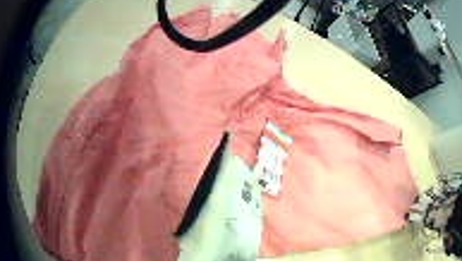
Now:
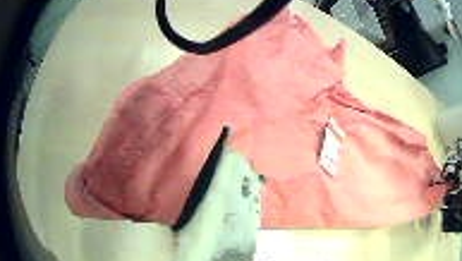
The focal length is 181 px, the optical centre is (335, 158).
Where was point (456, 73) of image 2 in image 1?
[451, 93]
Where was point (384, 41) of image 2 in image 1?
[378, 63]
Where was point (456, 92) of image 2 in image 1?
[451, 113]
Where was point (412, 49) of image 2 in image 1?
[407, 70]
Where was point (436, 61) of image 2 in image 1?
[431, 81]
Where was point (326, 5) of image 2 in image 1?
[323, 26]
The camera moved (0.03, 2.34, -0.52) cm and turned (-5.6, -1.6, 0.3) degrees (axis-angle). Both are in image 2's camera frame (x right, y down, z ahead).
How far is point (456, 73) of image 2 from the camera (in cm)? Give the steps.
Match in image 1: (451, 93)
Lens distortion: too large to triangulate
Depth ~ 111.4 cm
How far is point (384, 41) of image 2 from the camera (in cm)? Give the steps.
Match in image 1: (378, 63)
Lens distortion: too large to triangulate
Depth ~ 117.0 cm
